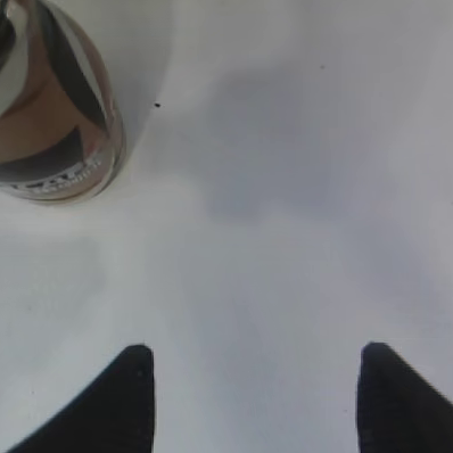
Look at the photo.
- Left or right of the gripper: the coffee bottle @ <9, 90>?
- left
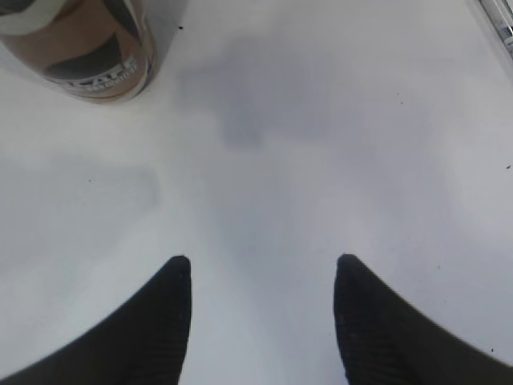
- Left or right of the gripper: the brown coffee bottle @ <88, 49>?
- left
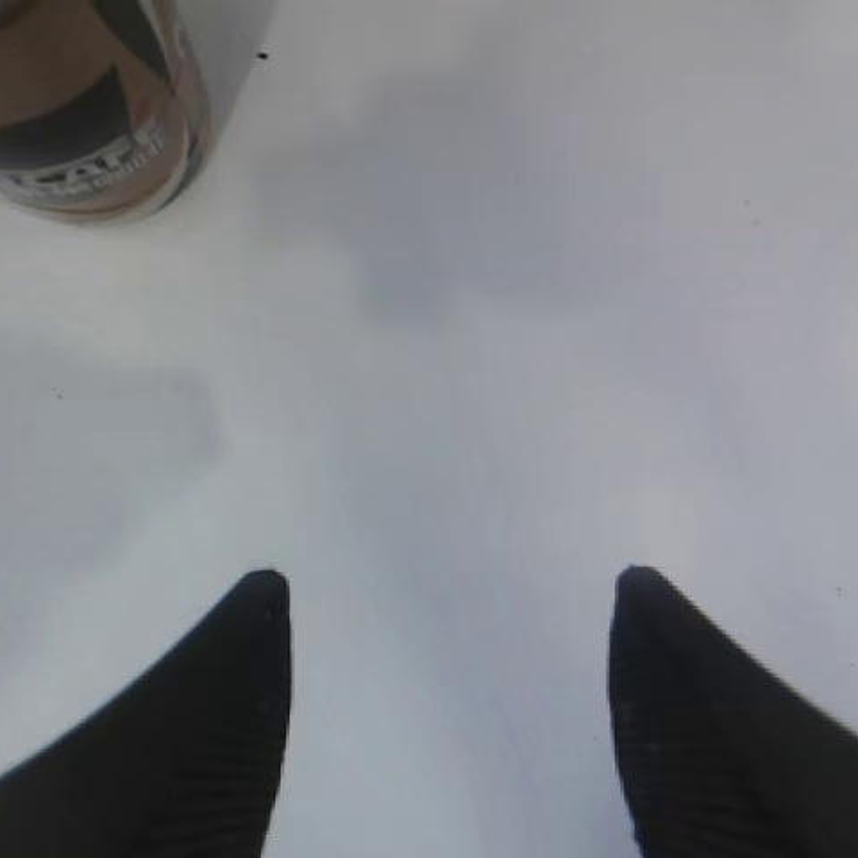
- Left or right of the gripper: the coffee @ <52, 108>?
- left
